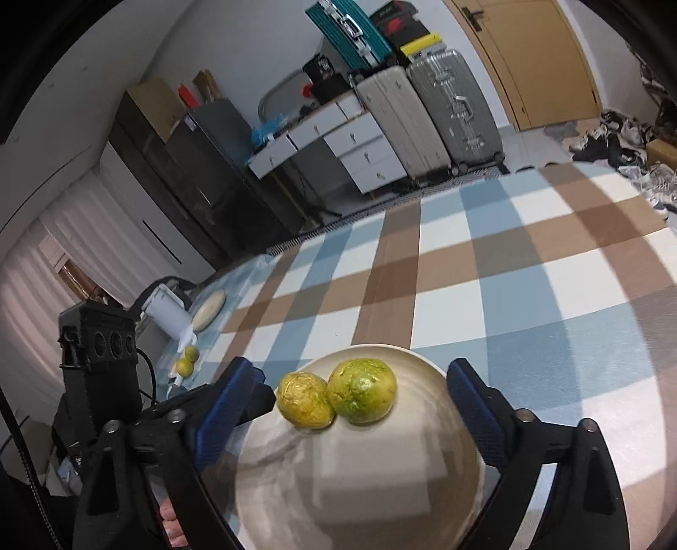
the surface at 338,119 depth estimate: 4.4 feet.
the surface at 242,257 range from camera: 8.3 feet.
the surface at 564,338 to the surface at 224,235 straight line: 9.0 feet.
